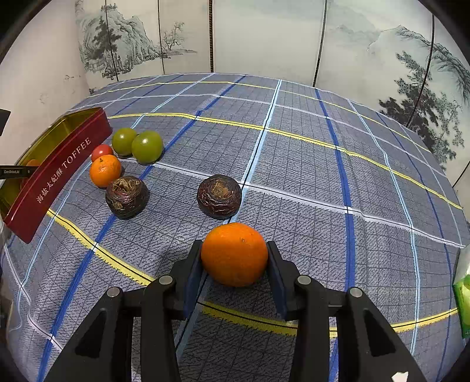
Of the small red tomato at (102, 150) and the dark fruit at (219, 194), the more distant from the viewpoint is the small red tomato.
The dark fruit at (219, 194) measures 3.4 centimeters across.
